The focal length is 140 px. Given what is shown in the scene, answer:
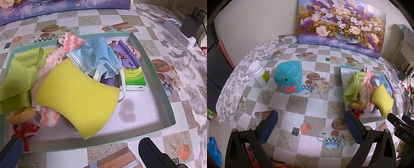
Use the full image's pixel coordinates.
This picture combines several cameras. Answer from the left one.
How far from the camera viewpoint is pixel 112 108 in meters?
0.16

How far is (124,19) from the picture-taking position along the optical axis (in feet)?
1.30

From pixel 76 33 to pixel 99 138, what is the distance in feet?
0.88

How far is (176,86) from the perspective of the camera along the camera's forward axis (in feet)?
0.91

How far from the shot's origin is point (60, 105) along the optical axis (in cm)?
16.1

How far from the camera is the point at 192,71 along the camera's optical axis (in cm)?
30.9

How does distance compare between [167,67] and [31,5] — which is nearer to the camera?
[167,67]

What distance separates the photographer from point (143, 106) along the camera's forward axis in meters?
0.24

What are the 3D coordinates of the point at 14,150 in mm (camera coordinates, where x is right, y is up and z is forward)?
(-61, -47, 74)

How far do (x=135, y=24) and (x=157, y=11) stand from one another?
0.608 feet

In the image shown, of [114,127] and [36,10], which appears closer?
[114,127]

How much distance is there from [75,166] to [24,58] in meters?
0.20

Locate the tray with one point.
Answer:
(153,67)

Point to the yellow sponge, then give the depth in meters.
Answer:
[79, 96], 0.162 meters

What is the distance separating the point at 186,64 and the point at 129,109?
0.720 feet

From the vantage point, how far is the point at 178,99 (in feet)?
0.85

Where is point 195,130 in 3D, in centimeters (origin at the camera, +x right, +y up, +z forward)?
(19.1, -8.6, 22.4)

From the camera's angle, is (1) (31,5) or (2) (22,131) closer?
(2) (22,131)

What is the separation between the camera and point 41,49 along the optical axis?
21.9cm
